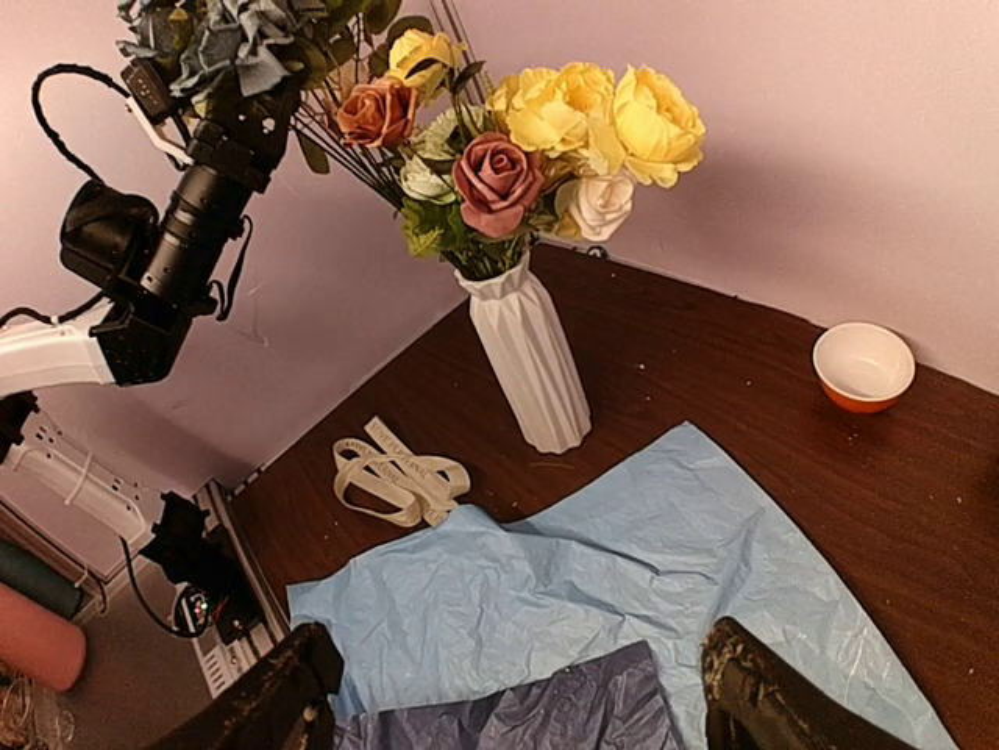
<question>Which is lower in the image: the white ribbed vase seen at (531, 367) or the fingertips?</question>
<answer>the fingertips</answer>
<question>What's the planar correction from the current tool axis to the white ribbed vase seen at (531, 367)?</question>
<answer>0.9in to the right; 4.4in down</answer>
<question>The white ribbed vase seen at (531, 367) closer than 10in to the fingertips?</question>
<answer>no</answer>
